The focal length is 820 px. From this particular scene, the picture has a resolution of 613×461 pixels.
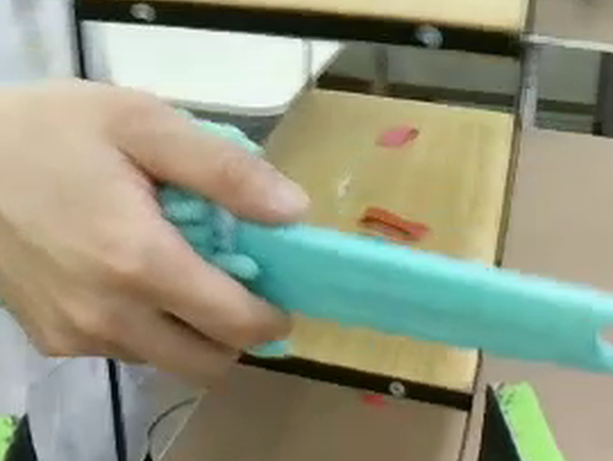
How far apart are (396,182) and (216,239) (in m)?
0.361

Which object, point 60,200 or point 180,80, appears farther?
point 180,80

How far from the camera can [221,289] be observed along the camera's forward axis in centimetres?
23.5

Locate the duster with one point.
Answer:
(443,294)

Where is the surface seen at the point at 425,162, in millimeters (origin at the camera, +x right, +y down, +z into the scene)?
(92, -51, 631)

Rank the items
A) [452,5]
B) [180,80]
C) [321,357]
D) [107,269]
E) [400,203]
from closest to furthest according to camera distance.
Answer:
[107,269], [452,5], [321,357], [400,203], [180,80]

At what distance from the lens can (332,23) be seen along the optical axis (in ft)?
1.085

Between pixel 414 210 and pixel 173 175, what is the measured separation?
13.44 inches

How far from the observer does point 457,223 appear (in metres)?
0.547

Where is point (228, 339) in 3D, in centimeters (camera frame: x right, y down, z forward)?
(-2.3, 3.2, 24.3)

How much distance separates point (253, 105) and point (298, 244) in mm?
974

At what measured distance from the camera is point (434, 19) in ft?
1.048

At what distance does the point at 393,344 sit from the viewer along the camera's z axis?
42.9cm

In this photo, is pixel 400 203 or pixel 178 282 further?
pixel 400 203

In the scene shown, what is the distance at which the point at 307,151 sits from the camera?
644mm

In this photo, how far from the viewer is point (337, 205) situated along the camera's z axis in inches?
22.14

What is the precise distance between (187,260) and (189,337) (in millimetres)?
29

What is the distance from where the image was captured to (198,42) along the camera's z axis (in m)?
1.475
